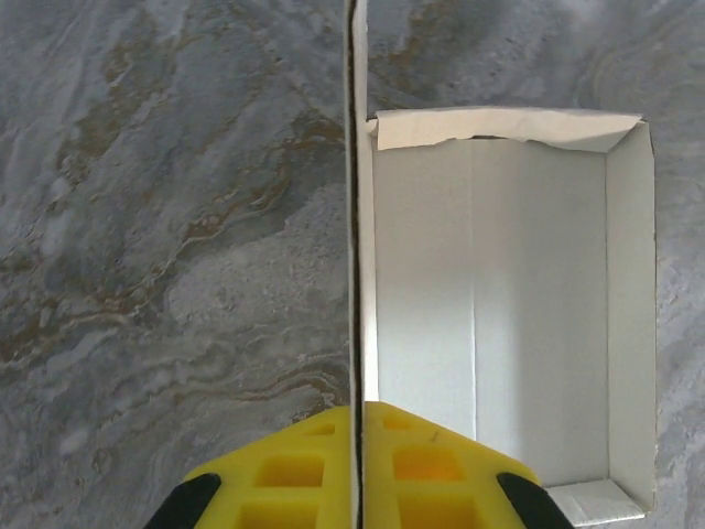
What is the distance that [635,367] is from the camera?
8.50 inches

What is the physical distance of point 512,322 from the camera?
0.734 ft

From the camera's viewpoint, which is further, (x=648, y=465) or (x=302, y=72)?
(x=302, y=72)

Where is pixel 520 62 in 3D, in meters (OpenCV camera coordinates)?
(0.090, -0.110, 0.231)

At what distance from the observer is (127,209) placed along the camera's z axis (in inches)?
11.16

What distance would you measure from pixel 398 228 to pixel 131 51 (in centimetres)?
20.2

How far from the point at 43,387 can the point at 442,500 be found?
1.178ft

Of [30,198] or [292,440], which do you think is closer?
[292,440]

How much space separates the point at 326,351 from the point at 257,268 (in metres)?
0.069

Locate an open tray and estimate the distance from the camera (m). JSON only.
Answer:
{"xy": [529, 310], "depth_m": 0.224}

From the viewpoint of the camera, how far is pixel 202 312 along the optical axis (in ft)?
0.940

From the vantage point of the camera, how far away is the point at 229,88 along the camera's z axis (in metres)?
0.260

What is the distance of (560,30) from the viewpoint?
0.226 m

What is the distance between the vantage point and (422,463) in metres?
0.073

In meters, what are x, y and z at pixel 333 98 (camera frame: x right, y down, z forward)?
(-0.012, -0.097, 0.251)

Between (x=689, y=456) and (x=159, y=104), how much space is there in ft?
1.260

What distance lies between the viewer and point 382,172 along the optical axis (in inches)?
8.76

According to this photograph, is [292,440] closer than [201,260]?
Yes
